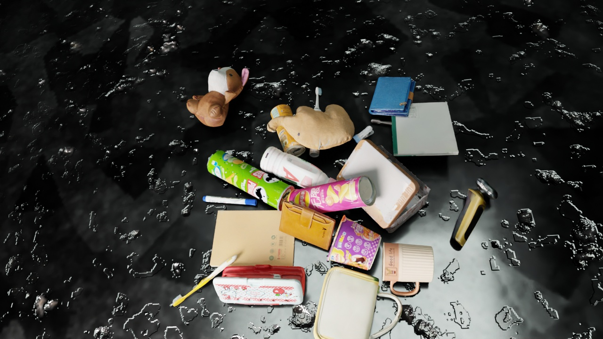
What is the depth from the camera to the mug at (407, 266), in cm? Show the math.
Opposite edges: (407, 244), (407, 296)
Physical size parallel to the image plane ≈ 11.5 cm
Apparent size = 296 − 244 = 52 px
Focal length ≈ 430 px
Distance = focal length × physical size / apparent size = 430 × 11.5 / 52 = 95.1 cm
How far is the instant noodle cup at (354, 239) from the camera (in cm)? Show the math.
Opposite edges: (345, 215), (328, 261)
Physical size parallel to the image plane ≈ 11.0 cm
Apparent size = √((345 − 328)² + (261 − 215)²) = 49 px
Distance = focal length × physical size / apparent size = 430 × 11.0 / 49 = 96.5 cm
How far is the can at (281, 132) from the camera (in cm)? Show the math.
Opposite edges: (278, 104), (297, 156)
Physical size parallel to the image plane ≈ 14.9 cm
Apparent size = √((297 − 278)² + (156 − 104)²) = 55 px
Distance = focal length × physical size / apparent size = 430 × 14.9 / 55 = 116.5 cm
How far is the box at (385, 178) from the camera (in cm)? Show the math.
Opposite edges: (349, 156), (414, 214)
Physical size parallel to the image plane ≈ 20.3 cm
Apparent size = √((414 − 349)² + (214 − 156)²) = 87 px
Distance = focal length × physical size / apparent size = 430 × 20.3 / 87 = 100.3 cm
